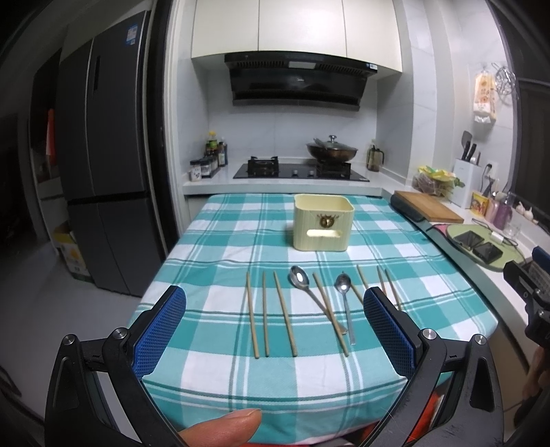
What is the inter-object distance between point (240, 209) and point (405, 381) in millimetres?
790

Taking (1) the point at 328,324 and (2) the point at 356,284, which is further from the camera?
(2) the point at 356,284

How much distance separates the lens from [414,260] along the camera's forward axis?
52.4 cm

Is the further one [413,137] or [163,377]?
[413,137]

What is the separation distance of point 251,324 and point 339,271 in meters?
0.257

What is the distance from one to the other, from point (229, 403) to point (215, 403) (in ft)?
0.067

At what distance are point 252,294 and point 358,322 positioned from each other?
0.741 ft

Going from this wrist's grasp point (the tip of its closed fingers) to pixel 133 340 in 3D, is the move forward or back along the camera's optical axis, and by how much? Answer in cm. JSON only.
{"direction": "back", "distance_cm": 7.0}

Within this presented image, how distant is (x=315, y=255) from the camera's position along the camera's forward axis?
566mm

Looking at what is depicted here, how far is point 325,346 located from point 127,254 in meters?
1.282

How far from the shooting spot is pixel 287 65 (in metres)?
0.984

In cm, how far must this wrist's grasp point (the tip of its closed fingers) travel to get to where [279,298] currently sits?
31.7

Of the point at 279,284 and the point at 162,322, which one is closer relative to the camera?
the point at 162,322

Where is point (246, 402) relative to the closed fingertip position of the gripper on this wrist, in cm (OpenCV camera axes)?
(-3.7, 21.5, 9.5)

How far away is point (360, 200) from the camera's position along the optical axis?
954 millimetres

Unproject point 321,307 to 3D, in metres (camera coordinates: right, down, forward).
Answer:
(0.098, 0.160, 0.400)

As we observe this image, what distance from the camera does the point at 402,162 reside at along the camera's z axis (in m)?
1.103

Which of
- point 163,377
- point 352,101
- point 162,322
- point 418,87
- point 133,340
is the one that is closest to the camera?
point 133,340

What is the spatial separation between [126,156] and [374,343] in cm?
122.0

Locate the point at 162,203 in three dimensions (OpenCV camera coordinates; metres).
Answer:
(-0.554, -0.123, 0.956)

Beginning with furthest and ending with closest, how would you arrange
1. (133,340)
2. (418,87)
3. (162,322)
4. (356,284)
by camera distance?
(418,87) → (356,284) → (162,322) → (133,340)

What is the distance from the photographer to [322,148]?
1.096 metres

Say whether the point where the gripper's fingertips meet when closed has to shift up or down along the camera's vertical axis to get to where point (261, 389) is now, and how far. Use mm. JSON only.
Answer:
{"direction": "down", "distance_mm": 202}

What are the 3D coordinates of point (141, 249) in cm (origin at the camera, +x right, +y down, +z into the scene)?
(-78.2, 12.6, 108.6)

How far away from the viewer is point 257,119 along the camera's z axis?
4.503 feet

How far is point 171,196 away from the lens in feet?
3.098

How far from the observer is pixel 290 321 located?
372 mm
